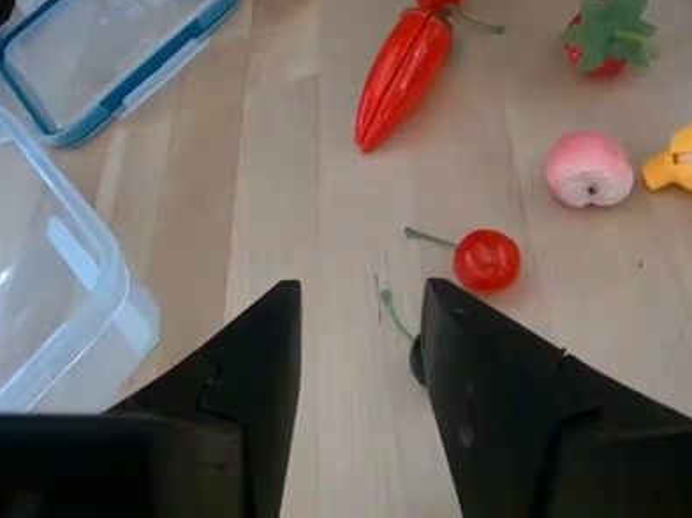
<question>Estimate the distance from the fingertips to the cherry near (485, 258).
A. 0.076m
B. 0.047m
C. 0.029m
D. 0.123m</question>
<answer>D</answer>
